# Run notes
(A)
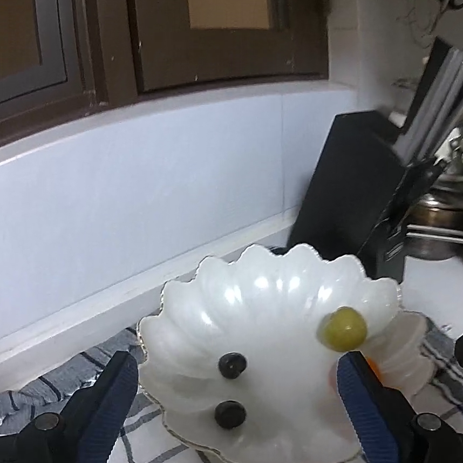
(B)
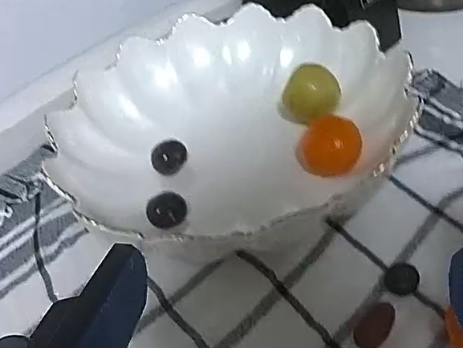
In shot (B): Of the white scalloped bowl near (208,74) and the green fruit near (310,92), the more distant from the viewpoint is the white scalloped bowl.
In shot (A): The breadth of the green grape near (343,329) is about 5 cm.
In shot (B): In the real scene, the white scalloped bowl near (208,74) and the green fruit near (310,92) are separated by 12 cm, point to point.
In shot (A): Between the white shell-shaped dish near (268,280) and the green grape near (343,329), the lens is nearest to the green grape.
